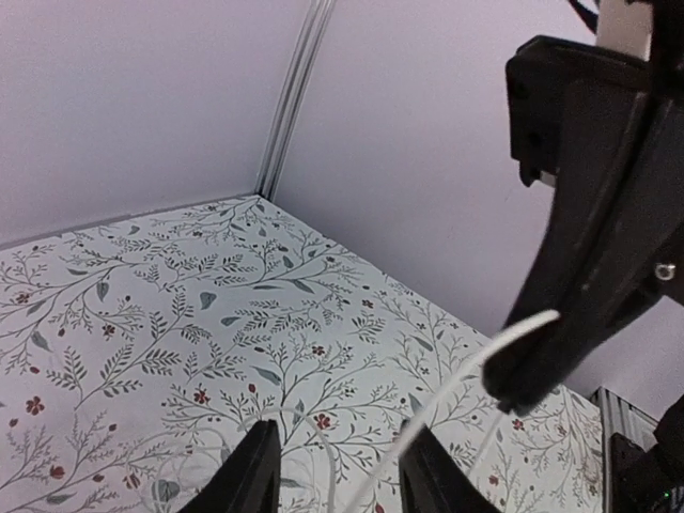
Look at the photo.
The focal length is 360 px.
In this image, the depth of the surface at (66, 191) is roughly 38.4 cm.
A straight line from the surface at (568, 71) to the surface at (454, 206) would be 48.5 cm long.
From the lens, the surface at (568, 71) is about 7.7 cm away.
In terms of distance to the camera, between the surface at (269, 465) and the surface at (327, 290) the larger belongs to the surface at (327, 290).
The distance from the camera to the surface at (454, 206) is 54.7 cm.
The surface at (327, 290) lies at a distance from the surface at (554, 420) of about 35.0 cm.
